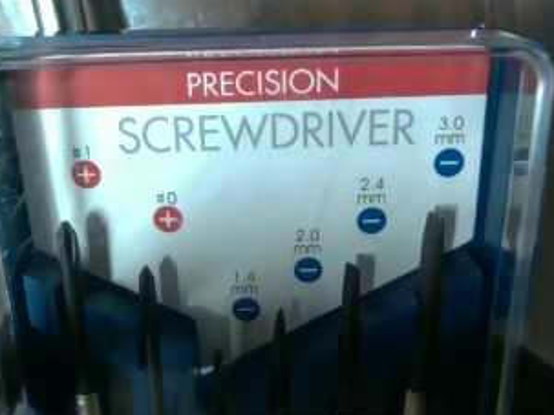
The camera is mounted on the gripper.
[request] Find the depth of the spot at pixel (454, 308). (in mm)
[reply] Approximately 97mm.
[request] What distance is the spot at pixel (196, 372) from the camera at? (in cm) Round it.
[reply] Approximately 10cm.
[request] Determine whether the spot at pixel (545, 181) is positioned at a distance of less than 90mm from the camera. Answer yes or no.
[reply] No.
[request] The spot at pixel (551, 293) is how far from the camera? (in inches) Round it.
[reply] Approximately 6in.
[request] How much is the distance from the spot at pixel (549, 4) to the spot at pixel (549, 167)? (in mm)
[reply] Approximately 36mm.
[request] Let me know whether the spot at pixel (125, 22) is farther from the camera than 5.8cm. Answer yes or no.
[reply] Yes.
